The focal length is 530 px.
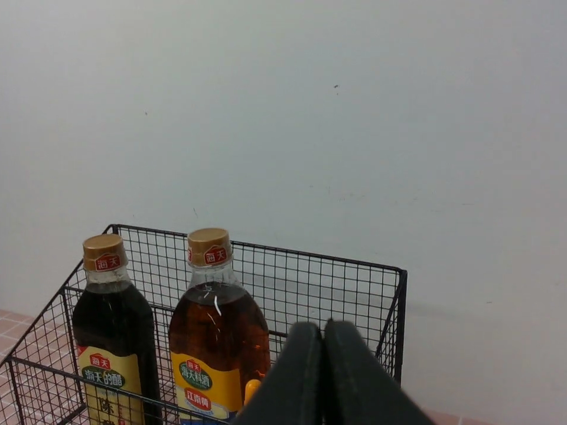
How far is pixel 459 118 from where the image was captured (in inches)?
21.59

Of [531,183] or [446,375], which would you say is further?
[446,375]

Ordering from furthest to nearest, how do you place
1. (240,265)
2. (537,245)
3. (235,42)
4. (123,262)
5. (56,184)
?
1. (56,184)
2. (240,265)
3. (235,42)
4. (537,245)
5. (123,262)

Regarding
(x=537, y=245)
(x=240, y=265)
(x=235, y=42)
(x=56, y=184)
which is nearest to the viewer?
(x=537, y=245)

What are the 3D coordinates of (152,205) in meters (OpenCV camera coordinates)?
(-0.186, -0.009, 0.769)

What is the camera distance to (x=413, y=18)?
21.28 inches

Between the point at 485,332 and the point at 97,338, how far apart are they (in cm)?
41.6

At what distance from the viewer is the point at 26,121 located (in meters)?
0.824

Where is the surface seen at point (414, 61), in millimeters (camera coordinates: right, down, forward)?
(135, -156, 552)

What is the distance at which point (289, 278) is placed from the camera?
70.1 centimetres

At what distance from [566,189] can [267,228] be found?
1.142 ft

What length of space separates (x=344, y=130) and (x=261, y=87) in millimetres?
114

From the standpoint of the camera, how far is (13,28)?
0.778 meters

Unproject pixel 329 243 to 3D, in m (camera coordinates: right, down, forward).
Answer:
(0.057, 0.038, 0.661)

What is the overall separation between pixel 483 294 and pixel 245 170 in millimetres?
321

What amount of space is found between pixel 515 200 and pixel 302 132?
0.812 feet

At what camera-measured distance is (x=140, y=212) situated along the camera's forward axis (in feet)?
2.568

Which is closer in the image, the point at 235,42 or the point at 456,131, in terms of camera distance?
the point at 456,131

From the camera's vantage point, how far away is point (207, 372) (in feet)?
1.449

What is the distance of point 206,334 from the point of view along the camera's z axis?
0.432 metres

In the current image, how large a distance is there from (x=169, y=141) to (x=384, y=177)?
0.294m

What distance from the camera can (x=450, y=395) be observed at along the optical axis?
65.1 cm

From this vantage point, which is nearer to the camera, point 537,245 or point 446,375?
point 537,245
